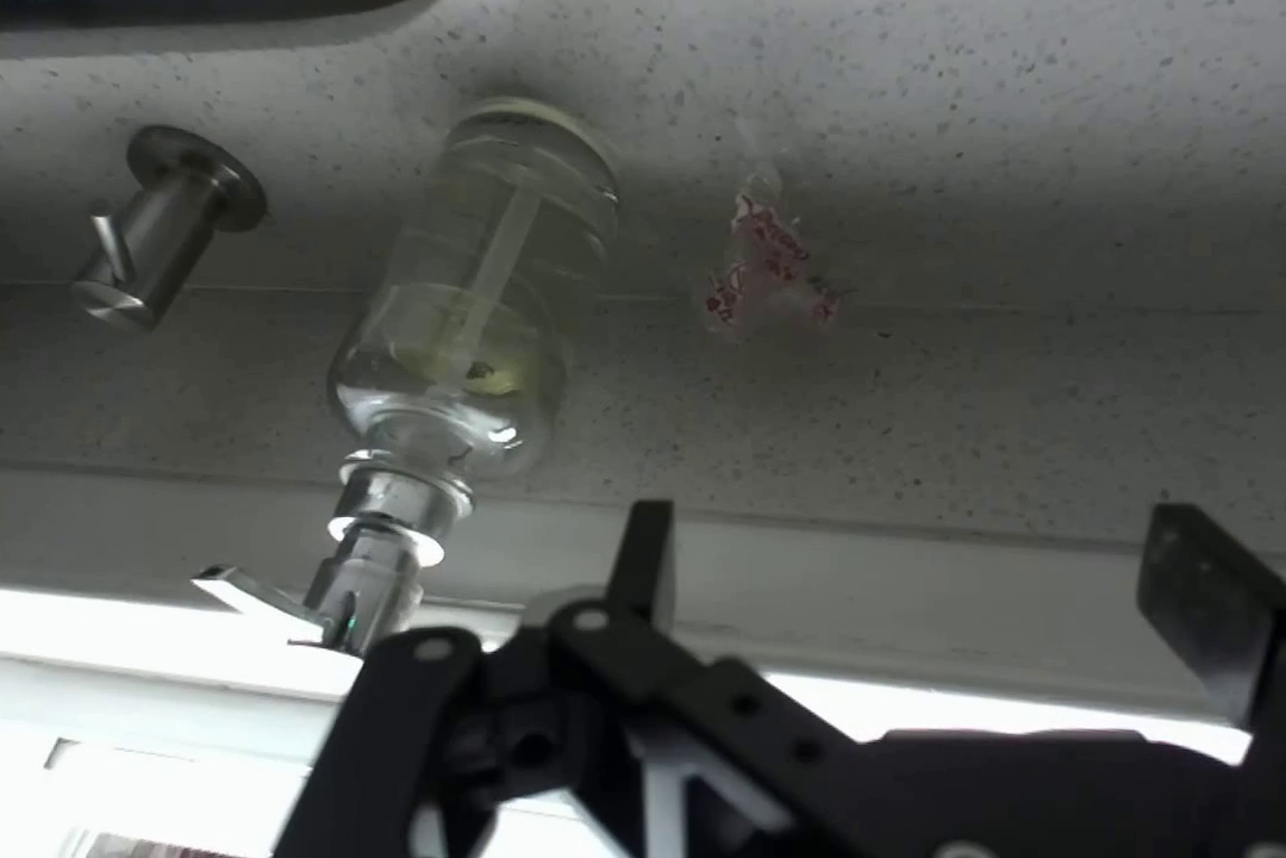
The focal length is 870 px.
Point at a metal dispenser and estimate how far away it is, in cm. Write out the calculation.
Location: (168, 228)
Edge pixels: (78, 296), (224, 150)
Size in the image = sqrt((224 - 78)^2 + (296 - 150)^2) = 206 px
True size ≈ 7.8 cm
Depth = focal length * true size / size in the image = 870 * 7.8 / 206 = 32.9 cm
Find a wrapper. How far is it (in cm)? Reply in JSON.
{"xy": [773, 255], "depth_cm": 31.5}
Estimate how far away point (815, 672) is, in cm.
27.5
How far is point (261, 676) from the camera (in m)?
0.375
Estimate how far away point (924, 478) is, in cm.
32.1
